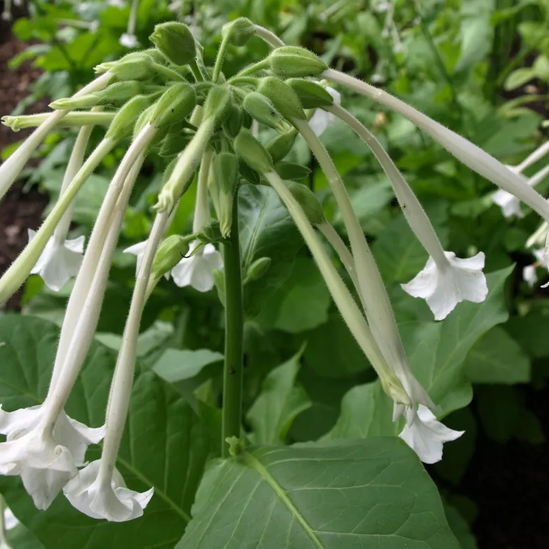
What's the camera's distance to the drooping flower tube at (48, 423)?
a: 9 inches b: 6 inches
a
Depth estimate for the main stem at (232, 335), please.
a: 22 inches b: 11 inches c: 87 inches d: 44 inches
b
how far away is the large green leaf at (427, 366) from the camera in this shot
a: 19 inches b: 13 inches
b
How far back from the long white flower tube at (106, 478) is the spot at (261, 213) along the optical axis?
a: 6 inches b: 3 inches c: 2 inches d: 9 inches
b
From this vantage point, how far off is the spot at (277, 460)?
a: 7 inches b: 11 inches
b
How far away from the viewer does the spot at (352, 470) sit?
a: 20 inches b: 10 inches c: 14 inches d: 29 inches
b
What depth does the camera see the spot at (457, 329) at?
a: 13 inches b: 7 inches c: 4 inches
a
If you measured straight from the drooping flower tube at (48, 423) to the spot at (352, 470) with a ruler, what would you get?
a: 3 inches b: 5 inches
a
